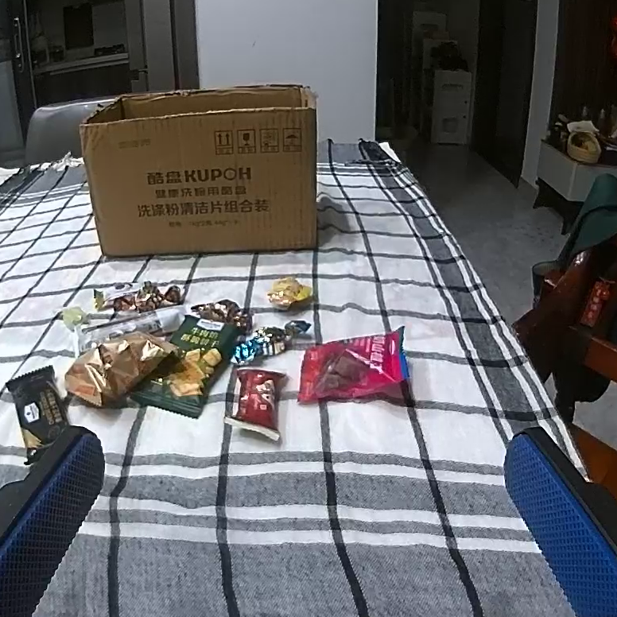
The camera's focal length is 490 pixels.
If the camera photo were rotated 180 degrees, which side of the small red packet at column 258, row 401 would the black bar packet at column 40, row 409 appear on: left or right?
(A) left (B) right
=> (B) right
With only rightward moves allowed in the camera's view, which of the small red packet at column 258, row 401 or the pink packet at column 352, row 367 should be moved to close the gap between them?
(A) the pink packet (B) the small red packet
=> (B) the small red packet
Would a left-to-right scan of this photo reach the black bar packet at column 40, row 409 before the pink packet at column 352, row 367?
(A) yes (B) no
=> (A) yes
